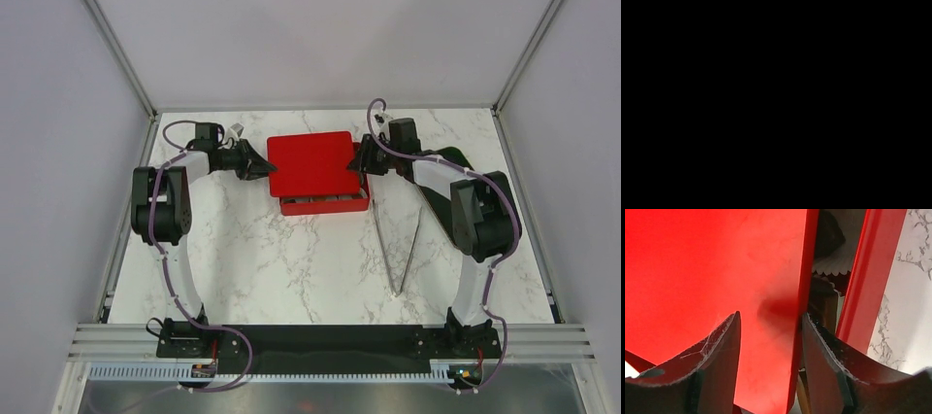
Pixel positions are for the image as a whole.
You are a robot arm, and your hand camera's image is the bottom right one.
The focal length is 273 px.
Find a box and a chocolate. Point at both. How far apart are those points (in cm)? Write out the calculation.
Box: at (880, 255), depth ~ 14.2 cm
Chocolate: at (828, 234), depth ~ 17.2 cm
Offset in the image plane ~ 2.7 cm
Depth offset = 17.2 - 14.2 = 3.0 cm
Total distance = sqrt(offset in the image plane**2 + depth offset**2) = sqrt(2.7**2 + 3.0**2) = 4.0 cm
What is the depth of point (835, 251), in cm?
18.2
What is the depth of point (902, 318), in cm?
17.3
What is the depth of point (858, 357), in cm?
8.9
